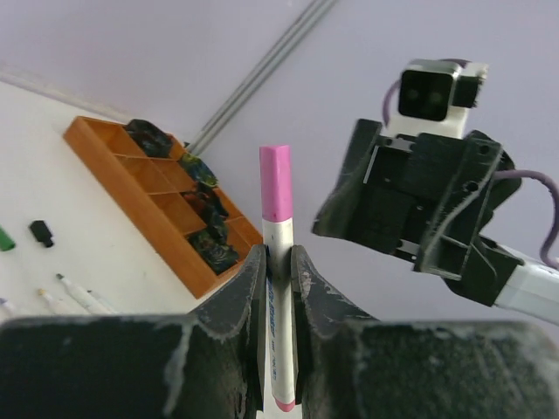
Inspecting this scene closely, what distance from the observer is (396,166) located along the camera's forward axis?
282 mm

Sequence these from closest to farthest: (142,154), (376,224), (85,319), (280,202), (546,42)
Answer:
(85,319) < (280,202) < (376,224) < (142,154) < (546,42)

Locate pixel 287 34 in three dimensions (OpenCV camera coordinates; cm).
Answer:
(0.7, -44.4, 86.2)

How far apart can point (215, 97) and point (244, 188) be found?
248 mm

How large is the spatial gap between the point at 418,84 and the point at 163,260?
421 mm

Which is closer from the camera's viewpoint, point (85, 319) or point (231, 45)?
point (85, 319)

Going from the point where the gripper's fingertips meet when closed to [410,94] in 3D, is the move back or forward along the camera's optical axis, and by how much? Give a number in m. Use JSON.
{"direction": "forward", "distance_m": 0.129}

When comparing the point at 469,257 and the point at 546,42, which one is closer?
the point at 469,257

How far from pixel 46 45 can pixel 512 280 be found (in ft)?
2.374

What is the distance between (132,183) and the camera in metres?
0.518

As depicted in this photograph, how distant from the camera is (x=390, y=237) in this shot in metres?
0.267

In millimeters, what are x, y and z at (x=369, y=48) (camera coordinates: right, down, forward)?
(200, -382, 807)

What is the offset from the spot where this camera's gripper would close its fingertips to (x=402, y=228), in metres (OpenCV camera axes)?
(0.094, -0.004, 0.117)

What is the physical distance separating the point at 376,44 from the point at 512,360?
2.916 feet

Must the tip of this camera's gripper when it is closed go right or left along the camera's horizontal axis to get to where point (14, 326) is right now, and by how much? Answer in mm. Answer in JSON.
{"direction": "left", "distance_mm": 25}

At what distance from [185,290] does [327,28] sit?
71.3 centimetres

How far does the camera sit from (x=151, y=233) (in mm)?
518

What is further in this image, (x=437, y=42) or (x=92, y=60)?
(x=437, y=42)

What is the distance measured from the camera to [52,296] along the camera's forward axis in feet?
1.119

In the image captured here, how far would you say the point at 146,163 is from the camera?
605 millimetres

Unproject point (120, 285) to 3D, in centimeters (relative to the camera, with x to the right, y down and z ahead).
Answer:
(-20.4, 9.5, 42.1)

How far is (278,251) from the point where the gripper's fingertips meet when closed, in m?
0.009

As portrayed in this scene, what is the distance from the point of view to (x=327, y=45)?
0.845 m

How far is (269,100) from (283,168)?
811 mm

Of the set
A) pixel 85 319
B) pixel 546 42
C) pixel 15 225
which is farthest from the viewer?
pixel 546 42

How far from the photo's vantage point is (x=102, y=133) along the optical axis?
591 mm

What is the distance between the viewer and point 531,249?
2.211 feet
